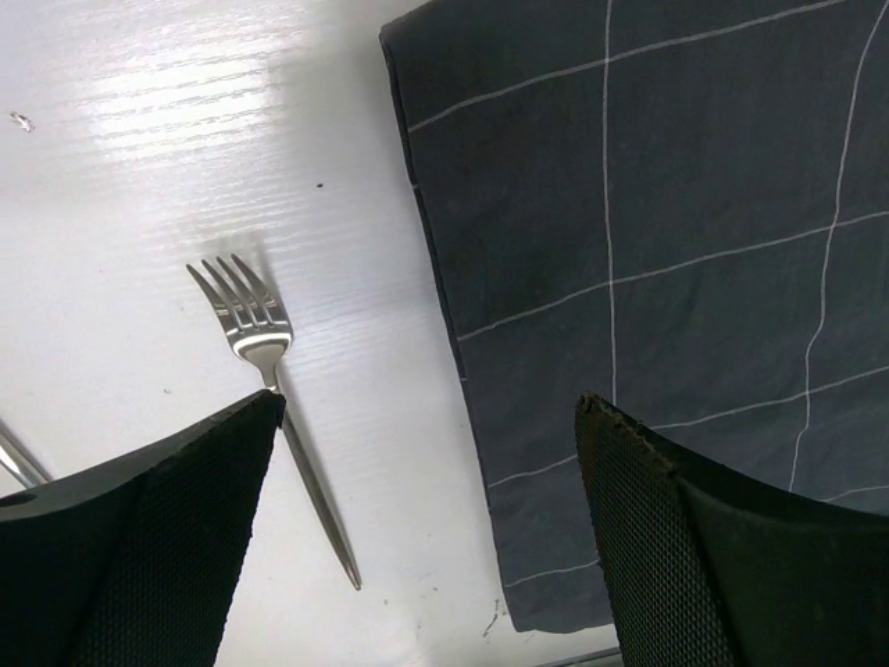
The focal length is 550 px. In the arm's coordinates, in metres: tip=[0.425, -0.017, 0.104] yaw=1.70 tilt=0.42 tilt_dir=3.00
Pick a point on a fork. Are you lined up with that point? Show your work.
Fork: at (254, 320)
Spot straight below the gripper: (406, 279)
Gap right in the picture ≈ -0.065 m
Gap up in the picture ≈ -0.016 m
Picture right, in the arm's axes = (cos(yaw), sin(yaw)) = (cos(1.70), sin(1.70)) = (-0.129, 0.992)
Picture up, in the arm's axes = (-sin(yaw), cos(yaw)) = (-0.992, -0.129)
Move = gap right * picture right + gap up * picture up = -0.065 * (-0.129, 0.992) + (-0.016) * (-0.992, -0.129) = (0.024, -0.062) m
Goal = tip + move = (0.425, -0.017) + (0.024, -0.062) = (0.449, -0.079) m
Distance to move = sqrt(0.024^2 + (-0.062)^2) = 0.066 m
Lined up (within 0.02 m)? 0.066 >= 0.02, so no
